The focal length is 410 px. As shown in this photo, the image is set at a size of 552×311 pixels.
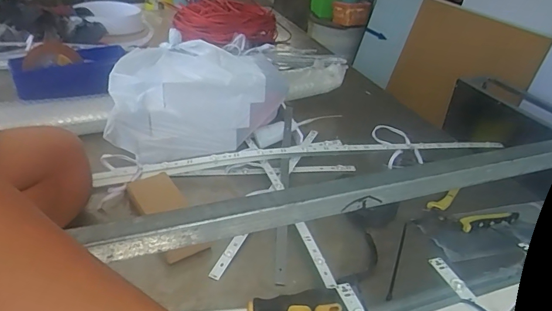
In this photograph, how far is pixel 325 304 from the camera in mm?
432

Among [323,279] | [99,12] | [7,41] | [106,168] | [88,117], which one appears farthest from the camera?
[99,12]

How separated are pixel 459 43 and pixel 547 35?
43.0 centimetres

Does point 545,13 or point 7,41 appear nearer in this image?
point 7,41

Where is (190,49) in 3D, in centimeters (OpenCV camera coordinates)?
(-14.9, -18.5, 71.9)

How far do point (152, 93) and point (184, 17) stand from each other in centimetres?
55.7

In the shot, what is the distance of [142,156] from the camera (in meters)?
0.669

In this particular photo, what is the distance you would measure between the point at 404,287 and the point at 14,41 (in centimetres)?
104.6

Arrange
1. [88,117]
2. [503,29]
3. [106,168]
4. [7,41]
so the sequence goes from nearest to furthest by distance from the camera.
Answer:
[106,168]
[88,117]
[7,41]
[503,29]

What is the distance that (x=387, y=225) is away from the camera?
576 millimetres

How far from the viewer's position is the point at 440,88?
2.025 meters

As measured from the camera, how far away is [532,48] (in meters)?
1.494

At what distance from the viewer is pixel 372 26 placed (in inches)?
89.04

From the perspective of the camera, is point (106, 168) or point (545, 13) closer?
point (106, 168)

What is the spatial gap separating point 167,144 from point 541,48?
1.417 metres

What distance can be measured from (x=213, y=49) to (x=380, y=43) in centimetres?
172.8

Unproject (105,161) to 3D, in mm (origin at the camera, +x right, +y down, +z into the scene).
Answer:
(-270, 10, 647)

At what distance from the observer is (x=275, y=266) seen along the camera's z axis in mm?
507

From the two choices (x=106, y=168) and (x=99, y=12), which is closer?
(x=106, y=168)

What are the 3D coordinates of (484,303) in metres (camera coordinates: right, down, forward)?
(0.178, 0.126, 0.350)

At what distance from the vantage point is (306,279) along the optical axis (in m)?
0.487

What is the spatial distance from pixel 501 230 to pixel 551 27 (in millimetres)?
1181

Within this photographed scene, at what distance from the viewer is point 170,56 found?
0.710 metres
